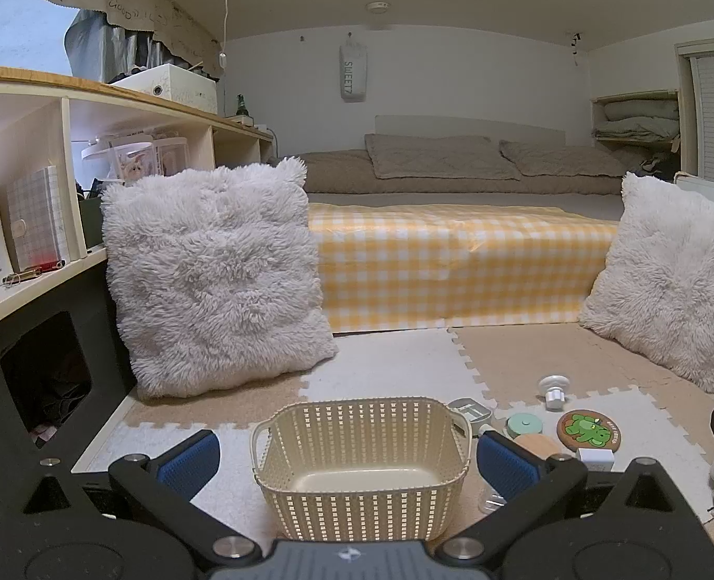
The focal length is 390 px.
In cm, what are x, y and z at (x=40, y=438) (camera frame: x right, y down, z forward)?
(-43.2, 18.4, 37.0)

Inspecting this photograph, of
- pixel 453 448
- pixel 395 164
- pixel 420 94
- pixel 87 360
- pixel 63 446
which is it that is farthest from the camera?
pixel 420 94

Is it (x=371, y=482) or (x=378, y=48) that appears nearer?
(x=371, y=482)

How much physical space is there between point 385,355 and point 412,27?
6.453 feet

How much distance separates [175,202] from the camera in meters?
0.562

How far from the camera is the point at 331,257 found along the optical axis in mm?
730

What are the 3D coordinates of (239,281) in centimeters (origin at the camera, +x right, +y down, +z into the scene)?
(-18.1, -1.5, 58.4)

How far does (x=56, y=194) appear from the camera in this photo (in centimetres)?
42.3

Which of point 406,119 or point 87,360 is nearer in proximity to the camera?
point 87,360

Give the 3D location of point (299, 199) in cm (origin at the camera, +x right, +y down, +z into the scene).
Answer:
(-9.7, -15.6, 65.4)

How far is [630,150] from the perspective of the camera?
180.4 cm

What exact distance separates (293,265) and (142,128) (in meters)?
0.583

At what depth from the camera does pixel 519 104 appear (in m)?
1.980

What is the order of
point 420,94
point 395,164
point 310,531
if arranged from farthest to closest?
point 420,94 > point 395,164 > point 310,531

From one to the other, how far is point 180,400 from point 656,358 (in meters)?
0.877

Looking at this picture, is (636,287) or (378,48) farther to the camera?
(378,48)

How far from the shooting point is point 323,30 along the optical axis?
181.5 centimetres

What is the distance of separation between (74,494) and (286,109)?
86.34 inches

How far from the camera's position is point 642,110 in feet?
4.928

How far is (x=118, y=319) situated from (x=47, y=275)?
0.564 ft

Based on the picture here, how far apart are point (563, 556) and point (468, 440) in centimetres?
31.4

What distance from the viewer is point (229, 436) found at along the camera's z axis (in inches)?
19.41

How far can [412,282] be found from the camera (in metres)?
0.748
